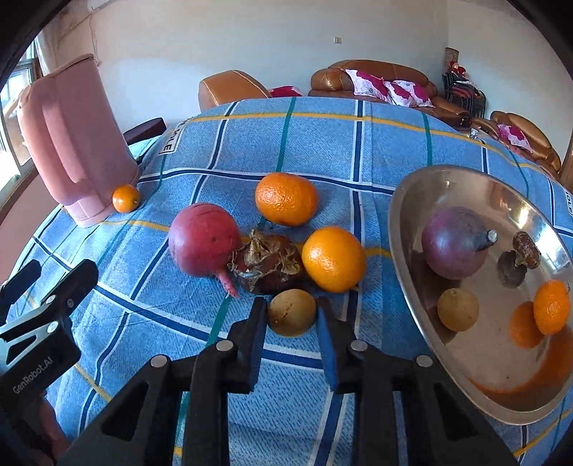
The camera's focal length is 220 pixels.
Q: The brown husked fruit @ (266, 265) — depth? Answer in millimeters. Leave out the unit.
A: 125
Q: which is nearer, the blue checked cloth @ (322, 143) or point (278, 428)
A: point (278, 428)
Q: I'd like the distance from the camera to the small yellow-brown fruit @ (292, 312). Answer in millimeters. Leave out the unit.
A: 106
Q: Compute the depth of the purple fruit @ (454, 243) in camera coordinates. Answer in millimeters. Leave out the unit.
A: 107
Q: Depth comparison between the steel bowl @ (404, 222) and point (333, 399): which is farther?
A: steel bowl @ (404, 222)
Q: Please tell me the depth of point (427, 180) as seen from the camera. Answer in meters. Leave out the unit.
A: 0.158
